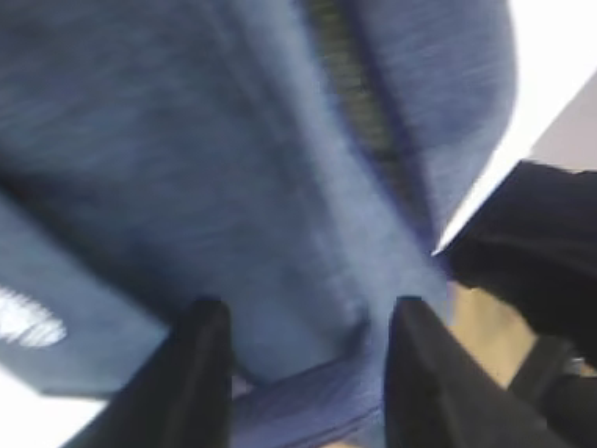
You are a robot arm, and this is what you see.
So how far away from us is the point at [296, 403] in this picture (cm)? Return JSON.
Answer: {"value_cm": 13.5}
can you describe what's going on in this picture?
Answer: it's a blurry close-up of dark blue fabric with folds and seams, seen from a gripper camera. two dark gripper fingers poke up from the bottom edge, and there's a black object over on the right. bits of a white surface and something tan show around the cloth.
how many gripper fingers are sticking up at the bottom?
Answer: there are two gripper fingers.
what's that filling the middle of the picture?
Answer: dark blue fabric
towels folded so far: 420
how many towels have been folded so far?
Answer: 420 towels
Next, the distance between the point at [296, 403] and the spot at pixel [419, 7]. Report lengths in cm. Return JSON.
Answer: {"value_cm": 8.3}
